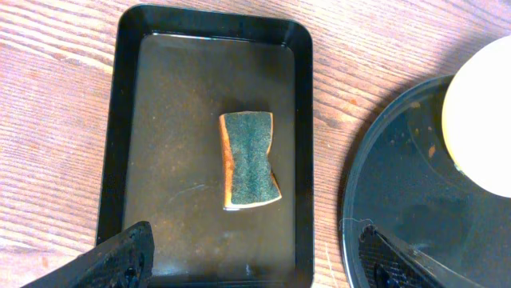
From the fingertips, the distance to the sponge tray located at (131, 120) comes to 218mm.
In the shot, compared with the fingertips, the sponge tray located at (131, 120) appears higher.
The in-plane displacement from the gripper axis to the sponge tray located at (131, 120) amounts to 128mm to the left and 22mm down.
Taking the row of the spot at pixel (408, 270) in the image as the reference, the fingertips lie above it.
